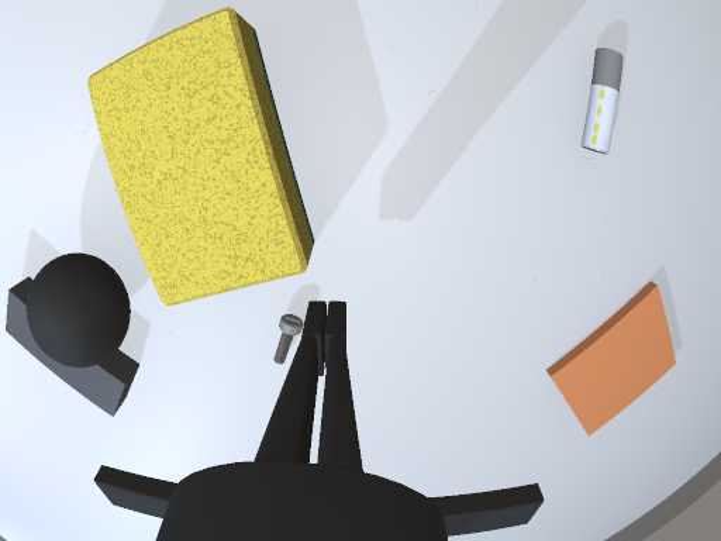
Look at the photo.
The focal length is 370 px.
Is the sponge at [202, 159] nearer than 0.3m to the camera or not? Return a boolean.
true
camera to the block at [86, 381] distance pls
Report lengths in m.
0.171m
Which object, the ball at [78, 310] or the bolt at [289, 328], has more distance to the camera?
the bolt
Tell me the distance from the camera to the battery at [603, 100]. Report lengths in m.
0.128m
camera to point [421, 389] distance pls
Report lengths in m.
0.200m
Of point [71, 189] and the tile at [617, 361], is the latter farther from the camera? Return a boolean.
true
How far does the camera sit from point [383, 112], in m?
0.143m
